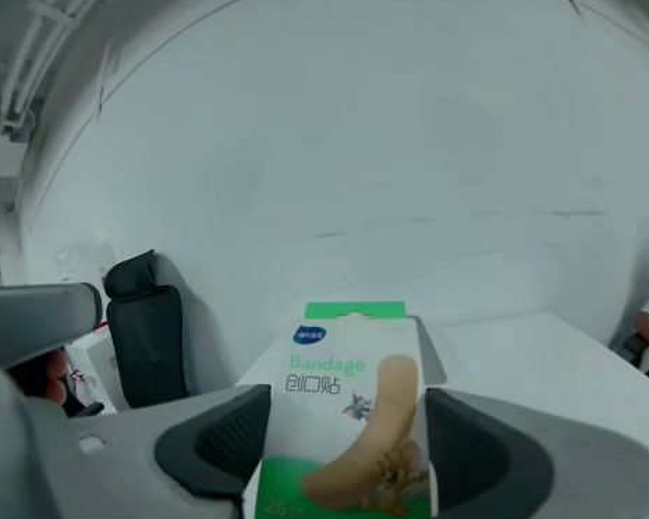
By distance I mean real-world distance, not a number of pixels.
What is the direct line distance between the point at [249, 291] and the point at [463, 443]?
As the crow flies, the point at [249, 291] to the point at [463, 443] is 27.6 inches.

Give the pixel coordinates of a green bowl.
I can't tell, because I don't see any green bowl.

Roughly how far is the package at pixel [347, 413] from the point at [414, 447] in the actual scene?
Straight-line distance, the package at pixel [347, 413] to the point at [414, 447]: 1.3 inches.

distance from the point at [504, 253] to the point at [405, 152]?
Taking depth into account, the point at [504, 253] and the point at [405, 152] are 15.9 inches apart.

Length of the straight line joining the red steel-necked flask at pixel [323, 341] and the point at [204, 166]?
I don't see any red steel-necked flask in this image.

